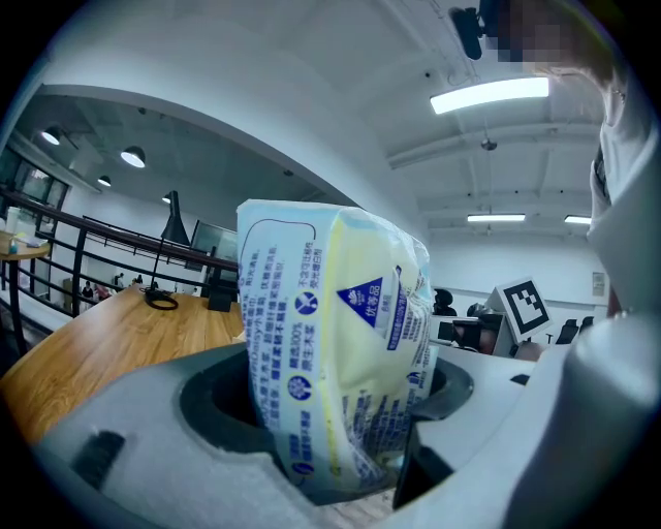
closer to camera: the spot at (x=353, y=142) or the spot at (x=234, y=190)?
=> The spot at (x=353, y=142) is the nearer one.
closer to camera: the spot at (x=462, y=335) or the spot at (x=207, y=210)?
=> The spot at (x=462, y=335) is the nearer one.
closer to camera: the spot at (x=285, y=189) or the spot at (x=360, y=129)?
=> The spot at (x=360, y=129) is the nearer one.
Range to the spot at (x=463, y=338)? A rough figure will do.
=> Estimated at 12 centimeters.
